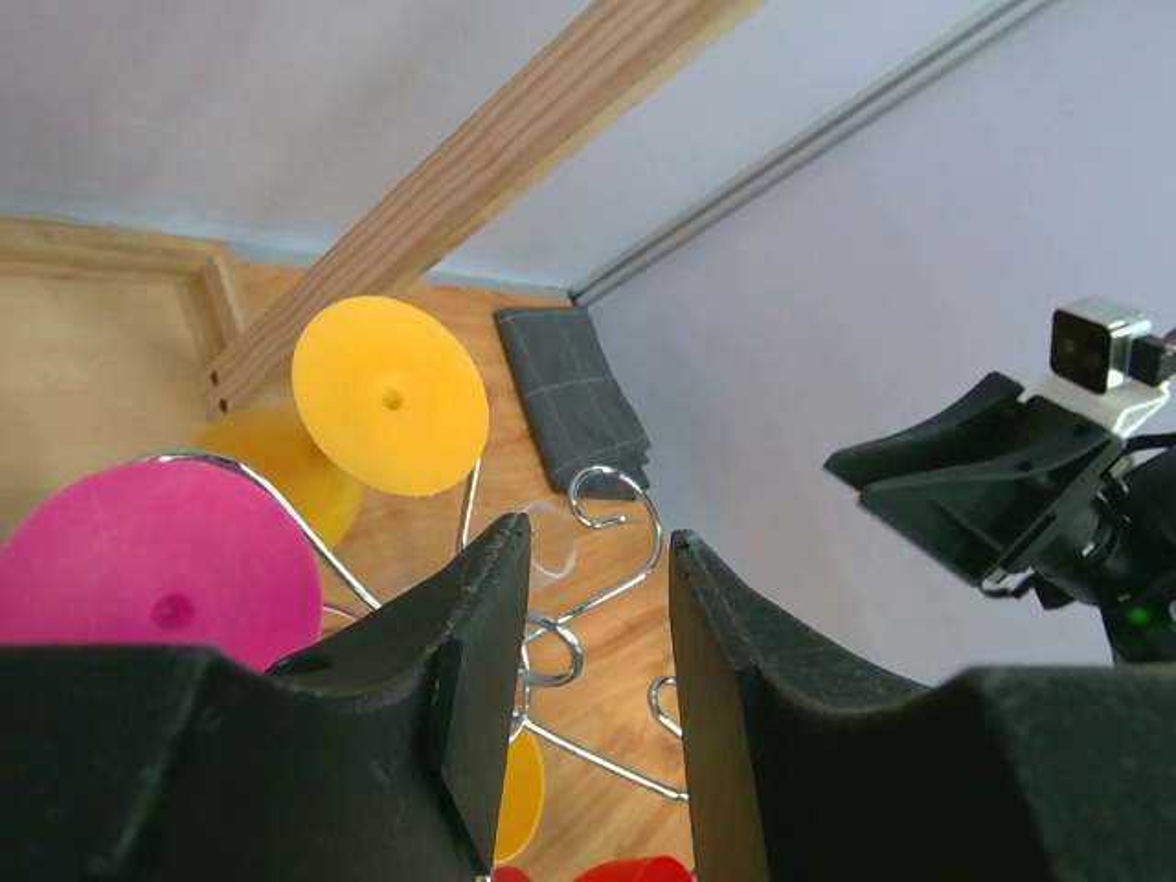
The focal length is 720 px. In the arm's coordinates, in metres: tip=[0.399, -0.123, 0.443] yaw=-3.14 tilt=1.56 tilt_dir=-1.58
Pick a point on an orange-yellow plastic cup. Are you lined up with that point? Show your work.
Orange-yellow plastic cup: at (524, 785)
Going straight down, the gripper lands at: (18, 820)
Gap right in the image: about 0.224 m
Gap up in the image: about 0.039 m
Image right, in the arm's axes = (cos(yaw), sin(yaw)) = (cos(-3.14), sin(-3.14)) = (-1.000, -0.002)
Image up, in the arm's axes = (-sin(yaw), cos(yaw)) = (0.002, -1.000)
Move = gap right * image right + gap up * image up = 0.224 * (-1.000, -0.002) + 0.039 * (0.002, -1.000) = (-0.224, -0.039) m
Goal = tip + move = (0.399, -0.123) + (-0.224, -0.039) = (0.175, -0.162) m
Length of the move = sqrt((-0.224)^2 + (-0.039)^2) = 0.227 m
Lined up (within 0.02 m)? 0.227 >= 0.02, so no
